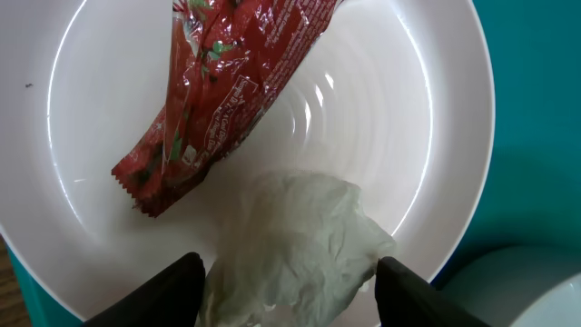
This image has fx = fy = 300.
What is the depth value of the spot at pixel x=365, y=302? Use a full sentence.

The depth of the spot at pixel x=365, y=302 is 12.1 cm.

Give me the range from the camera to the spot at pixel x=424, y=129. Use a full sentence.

The camera is separated from the spot at pixel x=424, y=129 by 12.7 cm.

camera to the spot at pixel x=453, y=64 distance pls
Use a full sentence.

The spot at pixel x=453, y=64 appears at a camera distance of 11.7 cm.

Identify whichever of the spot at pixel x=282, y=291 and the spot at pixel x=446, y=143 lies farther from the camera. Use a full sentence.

Of the two, the spot at pixel x=282, y=291 and the spot at pixel x=446, y=143, the farther is the spot at pixel x=446, y=143.

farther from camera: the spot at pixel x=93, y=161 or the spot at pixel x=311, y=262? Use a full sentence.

Looking at the spot at pixel x=93, y=161 and the spot at pixel x=311, y=262, the one further back is the spot at pixel x=93, y=161.

